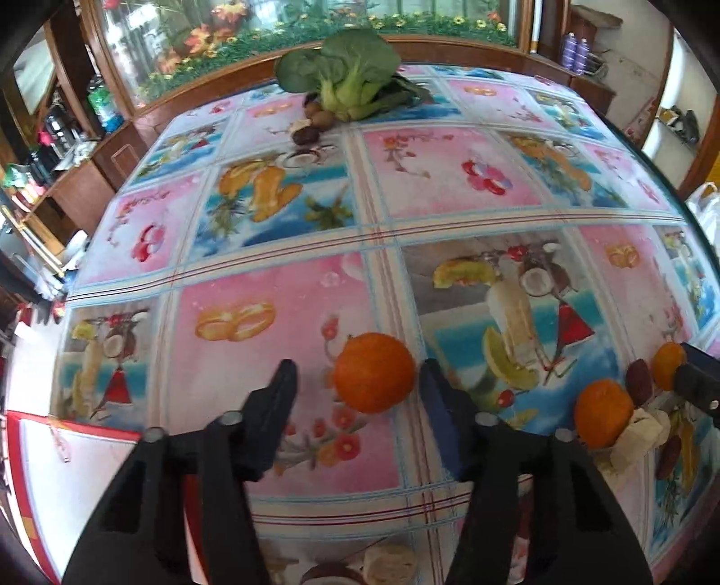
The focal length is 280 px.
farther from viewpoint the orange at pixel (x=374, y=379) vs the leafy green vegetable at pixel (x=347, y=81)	The leafy green vegetable
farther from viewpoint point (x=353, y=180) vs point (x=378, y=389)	Point (x=353, y=180)
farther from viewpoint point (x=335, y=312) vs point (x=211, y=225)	Point (x=211, y=225)
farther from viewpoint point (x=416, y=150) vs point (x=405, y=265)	Point (x=416, y=150)
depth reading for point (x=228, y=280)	16.1 cm
